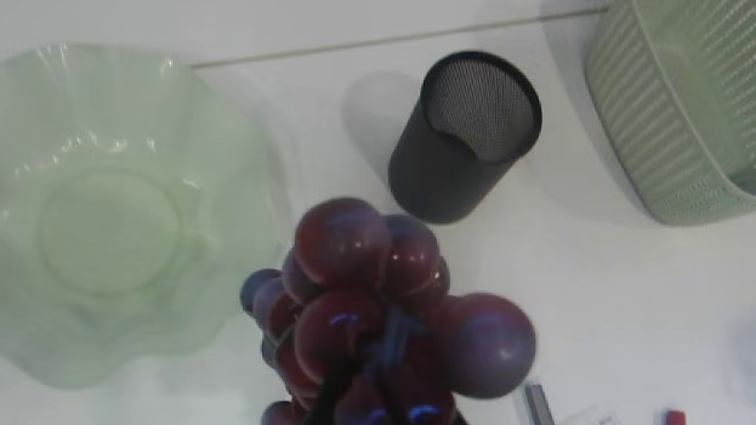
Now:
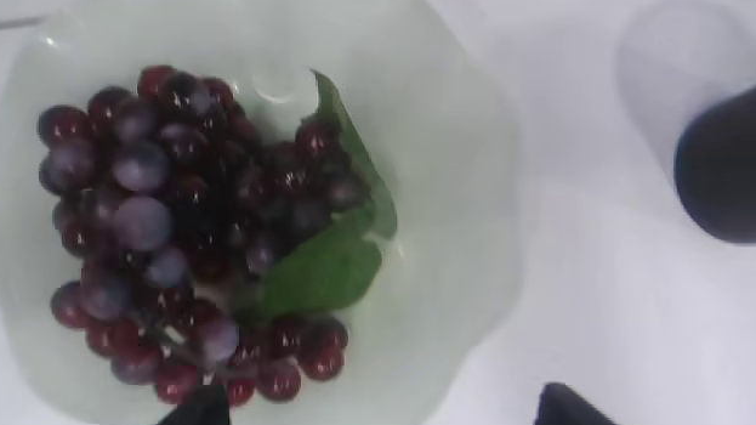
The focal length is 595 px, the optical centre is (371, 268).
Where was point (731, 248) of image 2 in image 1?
[432, 227]
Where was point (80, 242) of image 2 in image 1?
out of view
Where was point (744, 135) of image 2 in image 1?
[404, 145]
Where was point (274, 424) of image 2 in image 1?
[109, 366]
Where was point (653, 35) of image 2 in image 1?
[366, 102]
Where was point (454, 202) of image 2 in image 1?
[230, 201]
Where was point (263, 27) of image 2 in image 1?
[91, 100]
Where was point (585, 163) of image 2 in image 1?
[328, 179]
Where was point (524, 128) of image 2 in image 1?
[284, 160]
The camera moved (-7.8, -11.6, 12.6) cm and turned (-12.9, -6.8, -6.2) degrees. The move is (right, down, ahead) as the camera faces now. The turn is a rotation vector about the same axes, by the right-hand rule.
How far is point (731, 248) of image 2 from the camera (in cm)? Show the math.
In image 1: (432, 227)
Lens distortion: small
Without the rotation = (432, 227) rotated by (12.9, 6.8, 6.2) degrees = (521, 97)
Disparity in x = 521 - 731 = -210 px
Pixels from centre = 521 - 371 = 150 px
Depth = (focal length * move right - pixels from centre * move ahead) / disparity = (595 * (-7.8) - 150 * 12.6) / (-210) = (-4641 - 1890) / (-210) = -6531 / (-210) = 31.1 cm
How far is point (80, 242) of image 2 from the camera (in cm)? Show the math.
In image 1: out of view, so can't triangulate
Depth by eye: about 21.4 cm
